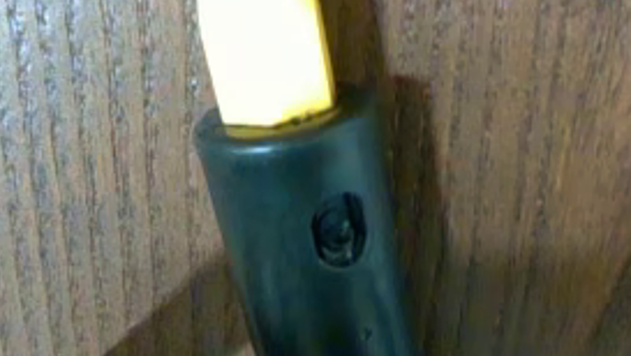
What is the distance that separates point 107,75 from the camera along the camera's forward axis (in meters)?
0.085

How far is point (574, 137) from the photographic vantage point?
8.4 cm

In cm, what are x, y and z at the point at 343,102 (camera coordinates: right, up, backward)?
(0.3, 0.7, -7.4)

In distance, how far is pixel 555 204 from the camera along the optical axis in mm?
88

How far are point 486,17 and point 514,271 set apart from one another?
0.107ft

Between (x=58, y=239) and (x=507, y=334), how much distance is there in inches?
2.29

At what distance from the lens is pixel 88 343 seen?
0.102 meters

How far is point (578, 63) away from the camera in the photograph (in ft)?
0.264

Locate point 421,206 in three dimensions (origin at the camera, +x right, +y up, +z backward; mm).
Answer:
(13, -4, -90)

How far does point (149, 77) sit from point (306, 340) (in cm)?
3.4

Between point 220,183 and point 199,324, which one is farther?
point 199,324

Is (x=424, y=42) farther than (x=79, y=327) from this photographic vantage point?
No

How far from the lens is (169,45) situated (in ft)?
0.273

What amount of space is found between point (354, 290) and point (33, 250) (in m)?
0.043

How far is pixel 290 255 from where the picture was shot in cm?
7.5

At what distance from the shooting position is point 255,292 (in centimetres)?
7.9

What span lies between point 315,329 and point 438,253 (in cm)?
2.1

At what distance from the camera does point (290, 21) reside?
69 millimetres

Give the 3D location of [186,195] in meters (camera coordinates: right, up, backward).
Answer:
(-0.015, -0.002, -0.091)

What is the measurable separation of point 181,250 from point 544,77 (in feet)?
0.158
